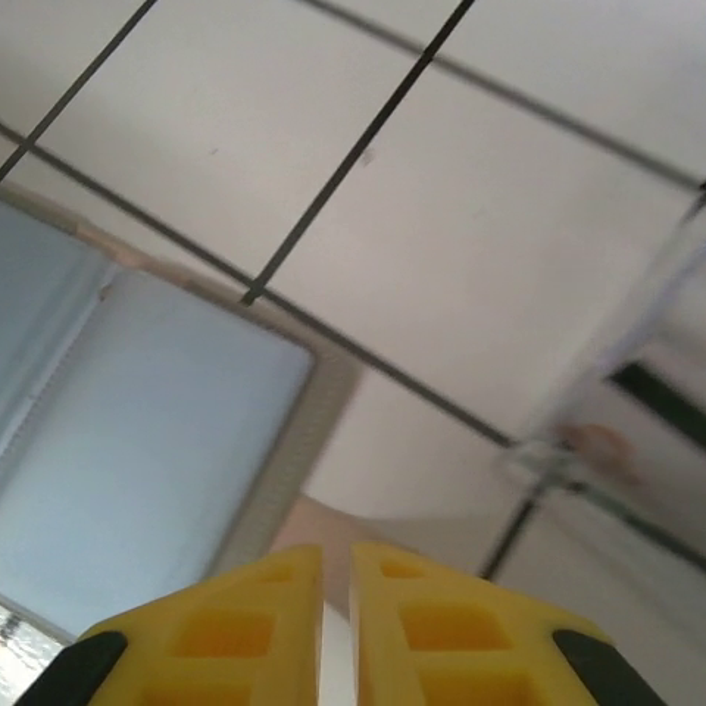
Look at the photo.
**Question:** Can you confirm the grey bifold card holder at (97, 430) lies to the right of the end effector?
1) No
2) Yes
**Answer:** 1)

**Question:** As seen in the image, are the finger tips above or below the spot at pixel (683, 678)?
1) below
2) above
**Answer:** 2)

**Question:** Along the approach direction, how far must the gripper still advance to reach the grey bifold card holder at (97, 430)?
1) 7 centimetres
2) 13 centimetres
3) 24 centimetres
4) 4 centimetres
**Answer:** 1)

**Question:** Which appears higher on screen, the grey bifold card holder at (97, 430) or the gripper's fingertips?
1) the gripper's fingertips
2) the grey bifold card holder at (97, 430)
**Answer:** 2)

